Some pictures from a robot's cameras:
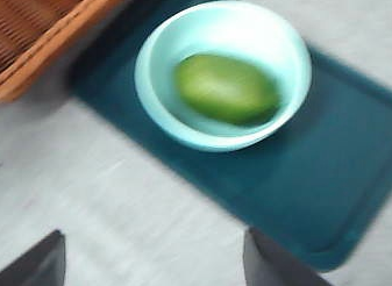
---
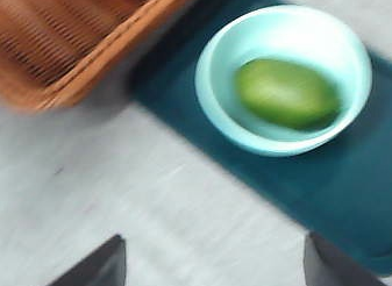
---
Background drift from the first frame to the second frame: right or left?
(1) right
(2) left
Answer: 1
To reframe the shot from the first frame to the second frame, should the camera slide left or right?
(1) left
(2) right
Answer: 1
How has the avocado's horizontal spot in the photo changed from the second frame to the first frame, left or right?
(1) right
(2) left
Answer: 2
